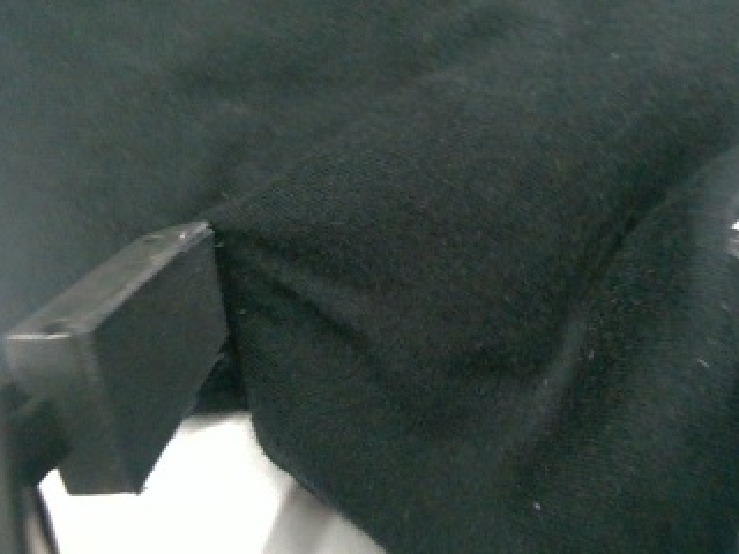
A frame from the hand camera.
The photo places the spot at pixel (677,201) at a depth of 8.4cm.
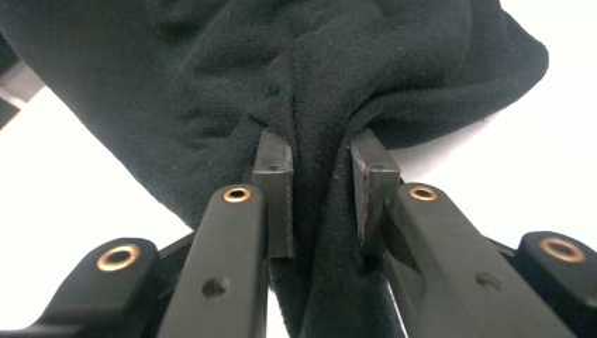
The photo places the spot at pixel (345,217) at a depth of 8.9cm.
